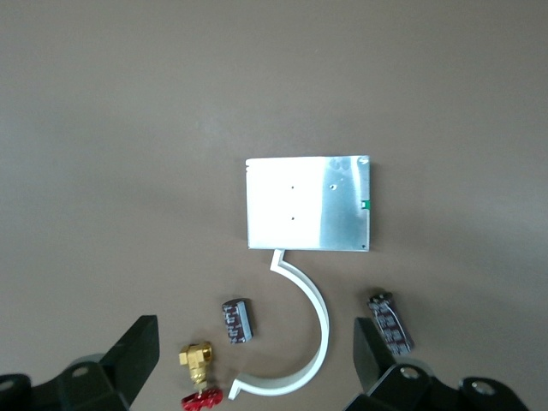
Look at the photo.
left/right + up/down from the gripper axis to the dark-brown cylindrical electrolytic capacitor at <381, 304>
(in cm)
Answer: 12.1 centimeters to the right, then 5.5 centimeters down
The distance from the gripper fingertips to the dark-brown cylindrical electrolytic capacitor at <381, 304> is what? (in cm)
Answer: 22.7 centimeters
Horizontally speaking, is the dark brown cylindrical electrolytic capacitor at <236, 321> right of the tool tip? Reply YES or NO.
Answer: NO
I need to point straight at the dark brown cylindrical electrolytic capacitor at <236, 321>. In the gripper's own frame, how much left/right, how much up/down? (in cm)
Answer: 3.7 centimeters to the left, then 9.0 centimeters down
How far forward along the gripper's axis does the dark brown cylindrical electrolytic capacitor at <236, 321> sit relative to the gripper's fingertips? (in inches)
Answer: 8.6 inches
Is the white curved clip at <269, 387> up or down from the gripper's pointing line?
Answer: down
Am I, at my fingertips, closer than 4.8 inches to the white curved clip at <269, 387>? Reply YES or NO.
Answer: NO
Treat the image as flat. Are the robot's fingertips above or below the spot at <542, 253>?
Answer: below
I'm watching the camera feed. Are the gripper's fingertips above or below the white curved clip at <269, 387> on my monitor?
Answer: above
